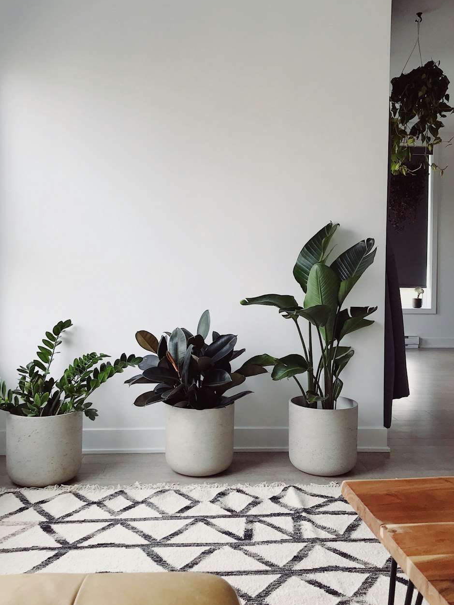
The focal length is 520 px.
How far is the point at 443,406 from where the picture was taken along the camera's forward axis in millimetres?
3842

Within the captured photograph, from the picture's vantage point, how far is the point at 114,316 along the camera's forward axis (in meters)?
2.77

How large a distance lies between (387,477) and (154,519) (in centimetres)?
115

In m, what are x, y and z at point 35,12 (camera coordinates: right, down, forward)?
(-0.99, -1.50, 2.64)

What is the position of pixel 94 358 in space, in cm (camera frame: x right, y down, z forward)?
(-64, 27, 252)

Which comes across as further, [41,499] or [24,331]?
[24,331]

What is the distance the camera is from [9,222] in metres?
2.70

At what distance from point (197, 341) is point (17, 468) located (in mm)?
969

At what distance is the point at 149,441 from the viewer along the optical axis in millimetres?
2810

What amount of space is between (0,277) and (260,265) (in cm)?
137

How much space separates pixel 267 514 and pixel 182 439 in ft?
1.77

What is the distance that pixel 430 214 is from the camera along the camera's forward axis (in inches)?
265

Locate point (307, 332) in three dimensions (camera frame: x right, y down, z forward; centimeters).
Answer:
(44, 16, 287)

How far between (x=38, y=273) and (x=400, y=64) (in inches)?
139

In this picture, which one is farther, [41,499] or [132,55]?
[132,55]

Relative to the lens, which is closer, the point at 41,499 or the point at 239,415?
the point at 41,499

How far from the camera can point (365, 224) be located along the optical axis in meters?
2.80

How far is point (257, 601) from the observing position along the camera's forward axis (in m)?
1.54

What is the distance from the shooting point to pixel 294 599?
1.55 meters

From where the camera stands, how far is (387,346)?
2.89 metres

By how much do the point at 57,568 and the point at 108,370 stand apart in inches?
36.6
